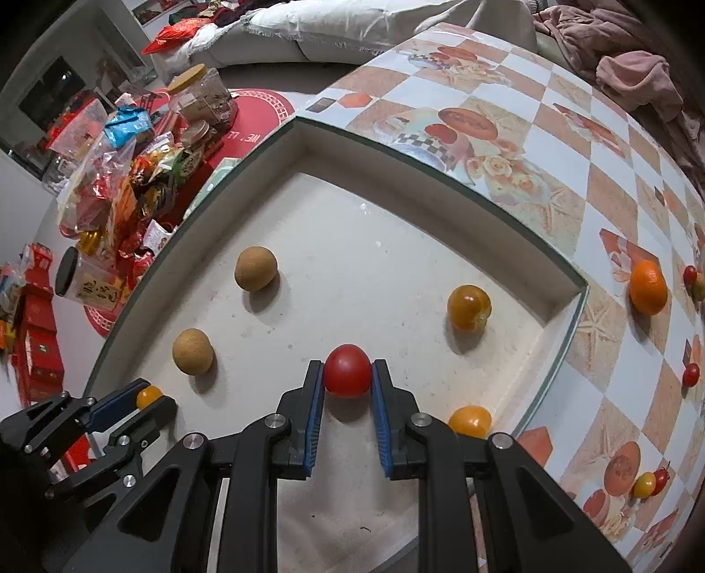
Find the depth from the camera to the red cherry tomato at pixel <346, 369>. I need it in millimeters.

111 millimeters.

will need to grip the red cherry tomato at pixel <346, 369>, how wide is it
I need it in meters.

0.021 meters.

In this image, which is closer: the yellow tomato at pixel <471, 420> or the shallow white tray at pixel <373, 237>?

The yellow tomato.

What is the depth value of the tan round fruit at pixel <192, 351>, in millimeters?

130 millimeters.

